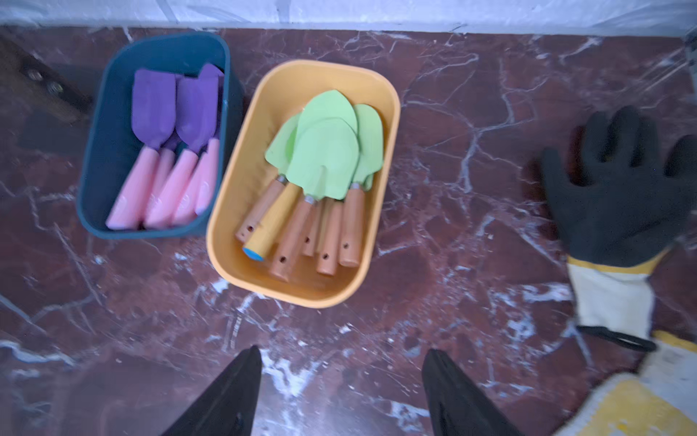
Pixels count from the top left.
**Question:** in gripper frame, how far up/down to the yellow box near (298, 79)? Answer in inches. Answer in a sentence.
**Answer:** The TCP, moving up or down in the gripper's frame to center on the yellow box near (298, 79), needs to go 3.8 inches up.

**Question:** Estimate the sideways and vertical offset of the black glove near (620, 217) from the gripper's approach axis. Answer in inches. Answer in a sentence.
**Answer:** The sideways and vertical offset from the gripper's axis to the black glove near (620, 217) is 11.5 inches to the right and 1.0 inches down.

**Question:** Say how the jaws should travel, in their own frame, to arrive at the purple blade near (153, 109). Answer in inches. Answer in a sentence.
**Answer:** The fingertips will meet the purple blade near (153, 109) after a gripper-frame move of 10.2 inches to the left, 2.5 inches up and 11.7 inches forward.

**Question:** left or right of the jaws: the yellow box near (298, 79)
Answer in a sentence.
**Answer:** To bring the tool in line with the yellow box near (298, 79), nudge it left.

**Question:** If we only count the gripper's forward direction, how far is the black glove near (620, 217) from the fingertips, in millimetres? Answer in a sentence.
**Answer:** Along the gripper's pointing direction, the black glove near (620, 217) lies ahead of the fingertips by 170 millimetres.

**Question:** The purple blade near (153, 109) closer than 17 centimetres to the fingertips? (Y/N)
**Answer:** N

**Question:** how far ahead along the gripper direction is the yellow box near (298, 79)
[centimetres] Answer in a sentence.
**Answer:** The remaining forward travel before the fingers are even with the yellow box near (298, 79) is 28.0 centimetres.

